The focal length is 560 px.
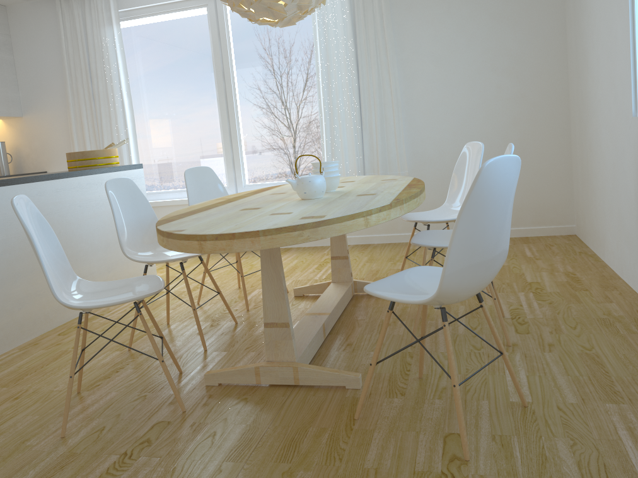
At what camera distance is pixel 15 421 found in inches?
89.9

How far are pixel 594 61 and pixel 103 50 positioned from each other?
4.39 metres

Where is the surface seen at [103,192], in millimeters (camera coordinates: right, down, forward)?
(-1551, -337, 4002)

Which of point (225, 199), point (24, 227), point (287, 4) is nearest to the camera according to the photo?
point (24, 227)

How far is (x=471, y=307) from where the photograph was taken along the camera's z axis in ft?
10.2

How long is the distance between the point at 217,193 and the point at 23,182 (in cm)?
120

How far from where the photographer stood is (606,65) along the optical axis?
3.35m

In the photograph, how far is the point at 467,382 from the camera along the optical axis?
223 cm

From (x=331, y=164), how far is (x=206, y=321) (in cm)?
124

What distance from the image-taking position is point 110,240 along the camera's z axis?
4.06 metres

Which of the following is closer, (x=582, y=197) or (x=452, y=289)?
(x=452, y=289)

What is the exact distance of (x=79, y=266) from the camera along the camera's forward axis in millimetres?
3736

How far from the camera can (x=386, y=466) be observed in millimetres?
1734

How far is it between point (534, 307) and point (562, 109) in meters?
2.30

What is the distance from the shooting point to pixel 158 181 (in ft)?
18.8

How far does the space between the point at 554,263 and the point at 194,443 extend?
112 inches

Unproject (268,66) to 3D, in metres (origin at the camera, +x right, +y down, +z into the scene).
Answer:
(-0.48, -1.64, 5.21)

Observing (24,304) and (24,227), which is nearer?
(24,227)

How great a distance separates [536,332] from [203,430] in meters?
1.59

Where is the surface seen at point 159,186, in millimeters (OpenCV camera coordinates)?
(-1653, -548, 5742)

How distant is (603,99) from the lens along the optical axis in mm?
3470

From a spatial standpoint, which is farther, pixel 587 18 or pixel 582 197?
pixel 582 197

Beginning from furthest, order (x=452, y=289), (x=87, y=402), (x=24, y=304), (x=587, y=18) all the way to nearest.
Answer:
(x=587, y=18) > (x=24, y=304) > (x=87, y=402) > (x=452, y=289)
